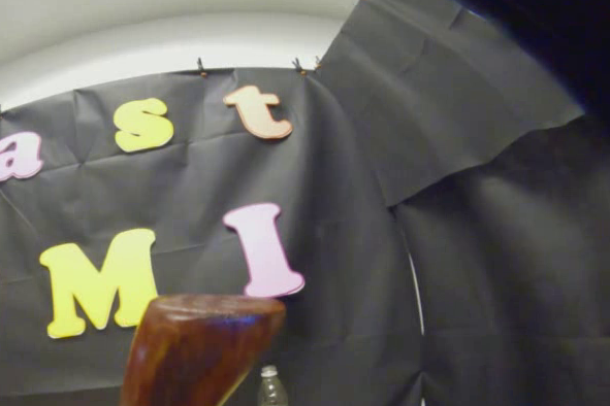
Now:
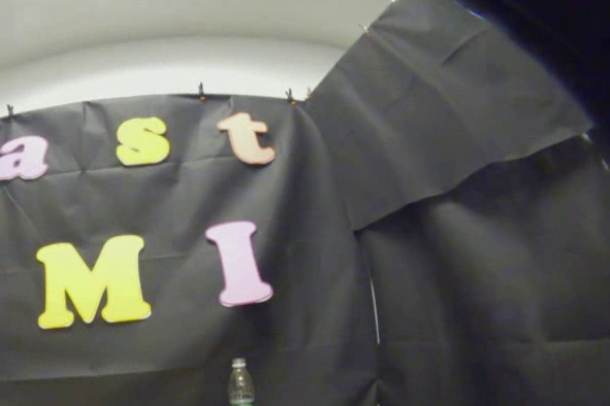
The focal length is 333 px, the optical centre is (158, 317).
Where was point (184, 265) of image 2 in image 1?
[201, 257]
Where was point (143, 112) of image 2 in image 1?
[140, 94]
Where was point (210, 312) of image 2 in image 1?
[235, 308]
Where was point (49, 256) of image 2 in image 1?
[53, 259]
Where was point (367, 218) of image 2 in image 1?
[402, 193]
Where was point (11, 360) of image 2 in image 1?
[24, 373]
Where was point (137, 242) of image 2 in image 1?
[148, 236]
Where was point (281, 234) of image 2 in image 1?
[308, 215]
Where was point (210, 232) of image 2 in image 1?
[228, 218]
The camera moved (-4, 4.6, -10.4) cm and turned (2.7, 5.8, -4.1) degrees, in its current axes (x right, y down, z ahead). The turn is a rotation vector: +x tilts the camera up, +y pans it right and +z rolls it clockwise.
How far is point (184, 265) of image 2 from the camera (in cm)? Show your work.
Match in image 1: (201, 257)
Lens distortion: too large to triangulate
Depth by eye ≈ 102.0 cm
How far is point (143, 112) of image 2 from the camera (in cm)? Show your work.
Match in image 1: (140, 94)
Lens distortion: too large to triangulate
Depth by eye ≈ 109.3 cm
